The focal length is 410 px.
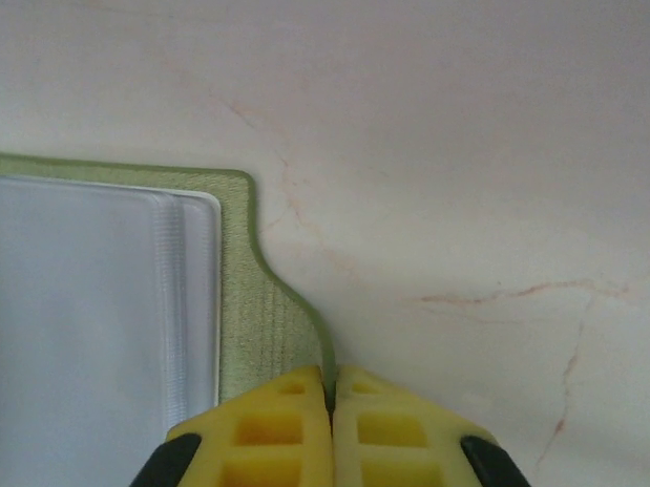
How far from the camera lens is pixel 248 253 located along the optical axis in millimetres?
101

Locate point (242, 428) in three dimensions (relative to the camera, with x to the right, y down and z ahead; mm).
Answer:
(-14, 31, 69)

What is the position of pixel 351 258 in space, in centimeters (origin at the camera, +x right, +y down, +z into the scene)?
(0.6, 0.4, 9.8)

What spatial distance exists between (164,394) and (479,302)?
0.09 meters

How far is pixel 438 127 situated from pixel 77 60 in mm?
89

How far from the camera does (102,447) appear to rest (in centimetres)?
12.0

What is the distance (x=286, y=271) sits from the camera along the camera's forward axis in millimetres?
102

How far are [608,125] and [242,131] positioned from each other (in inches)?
3.08

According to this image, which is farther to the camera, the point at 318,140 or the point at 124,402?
the point at 124,402

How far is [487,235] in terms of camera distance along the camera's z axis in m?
0.09

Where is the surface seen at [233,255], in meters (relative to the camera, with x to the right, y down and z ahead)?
(-0.022, 0.003, 0.102)

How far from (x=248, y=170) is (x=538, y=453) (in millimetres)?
98

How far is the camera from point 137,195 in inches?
4.02

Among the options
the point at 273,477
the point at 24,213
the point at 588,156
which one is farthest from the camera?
the point at 24,213

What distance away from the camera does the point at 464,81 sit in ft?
0.28

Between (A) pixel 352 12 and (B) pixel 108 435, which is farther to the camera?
(B) pixel 108 435

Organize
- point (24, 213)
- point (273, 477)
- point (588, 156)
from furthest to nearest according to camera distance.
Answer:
point (24, 213) → point (588, 156) → point (273, 477)

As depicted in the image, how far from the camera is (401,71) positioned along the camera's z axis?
0.288 feet

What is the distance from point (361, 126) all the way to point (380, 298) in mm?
40

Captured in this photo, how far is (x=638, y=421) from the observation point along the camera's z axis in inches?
3.66

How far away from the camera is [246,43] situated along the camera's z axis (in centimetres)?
9.3

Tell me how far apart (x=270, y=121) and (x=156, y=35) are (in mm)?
34
